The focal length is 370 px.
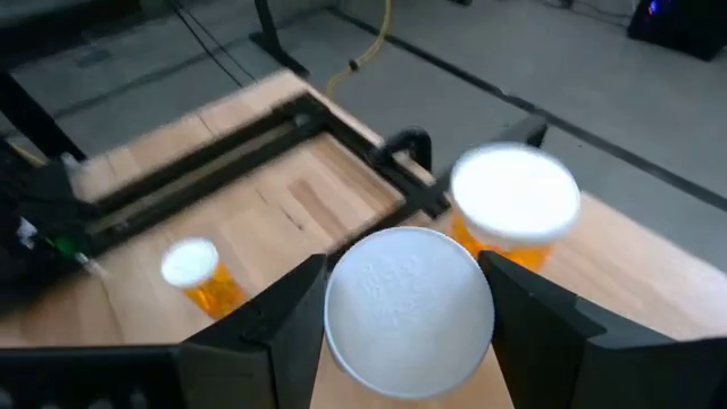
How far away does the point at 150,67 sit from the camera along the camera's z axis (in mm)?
2375

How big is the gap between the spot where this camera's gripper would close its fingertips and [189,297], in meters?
0.279

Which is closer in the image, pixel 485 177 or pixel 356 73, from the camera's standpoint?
pixel 485 177

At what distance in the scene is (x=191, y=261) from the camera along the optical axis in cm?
30.7

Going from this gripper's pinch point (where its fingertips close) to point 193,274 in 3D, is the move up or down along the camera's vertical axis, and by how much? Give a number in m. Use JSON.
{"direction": "down", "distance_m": 0.038}

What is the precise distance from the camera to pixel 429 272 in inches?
3.73

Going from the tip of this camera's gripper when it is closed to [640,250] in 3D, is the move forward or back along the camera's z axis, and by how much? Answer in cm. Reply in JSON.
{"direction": "forward", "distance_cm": 8.4}

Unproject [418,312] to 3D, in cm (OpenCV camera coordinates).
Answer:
(1.2, 2.7, 9.2)

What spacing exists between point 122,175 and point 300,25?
95.63 inches

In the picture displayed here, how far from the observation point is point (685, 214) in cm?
135.6

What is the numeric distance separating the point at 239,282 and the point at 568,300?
13.41 inches

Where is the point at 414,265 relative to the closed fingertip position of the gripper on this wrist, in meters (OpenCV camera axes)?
(0.000, -0.003, -0.014)

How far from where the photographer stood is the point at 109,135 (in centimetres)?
193.3

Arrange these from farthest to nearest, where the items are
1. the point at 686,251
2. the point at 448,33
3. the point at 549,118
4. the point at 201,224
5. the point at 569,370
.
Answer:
the point at 448,33, the point at 549,118, the point at 686,251, the point at 201,224, the point at 569,370

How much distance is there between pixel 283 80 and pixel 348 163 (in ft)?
0.750

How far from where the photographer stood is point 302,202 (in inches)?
16.65

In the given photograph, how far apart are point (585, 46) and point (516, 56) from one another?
0.415 metres

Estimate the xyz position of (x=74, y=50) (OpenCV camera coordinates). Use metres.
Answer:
(-2.122, -1.099, 2.610)

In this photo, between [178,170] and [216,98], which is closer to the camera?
[178,170]

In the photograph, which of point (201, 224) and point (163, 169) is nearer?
point (201, 224)

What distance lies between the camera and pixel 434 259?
9.5 cm

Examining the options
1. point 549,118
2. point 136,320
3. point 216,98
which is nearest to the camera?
point 136,320

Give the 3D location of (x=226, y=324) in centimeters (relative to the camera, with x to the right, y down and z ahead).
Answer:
(-2.5, 2.1, 6.4)

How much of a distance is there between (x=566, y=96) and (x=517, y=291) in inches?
82.11

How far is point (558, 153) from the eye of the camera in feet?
5.251

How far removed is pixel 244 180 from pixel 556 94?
1850 mm

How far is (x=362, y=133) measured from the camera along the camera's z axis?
482 millimetres
